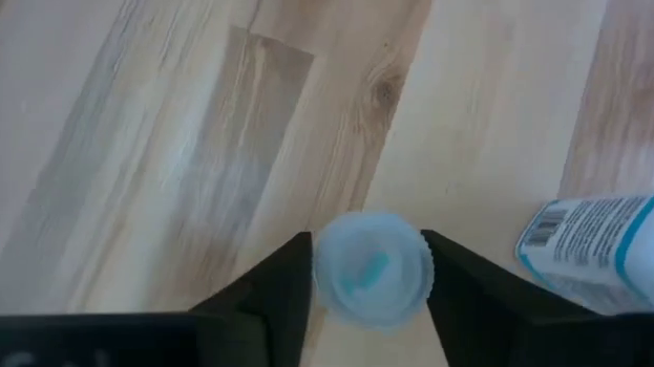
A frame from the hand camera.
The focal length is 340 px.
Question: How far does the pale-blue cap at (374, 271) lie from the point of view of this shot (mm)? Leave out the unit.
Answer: 91

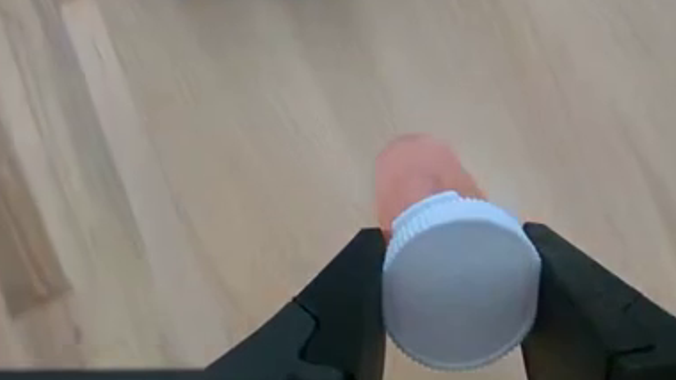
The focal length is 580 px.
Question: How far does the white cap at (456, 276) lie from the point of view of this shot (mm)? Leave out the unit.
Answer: 88

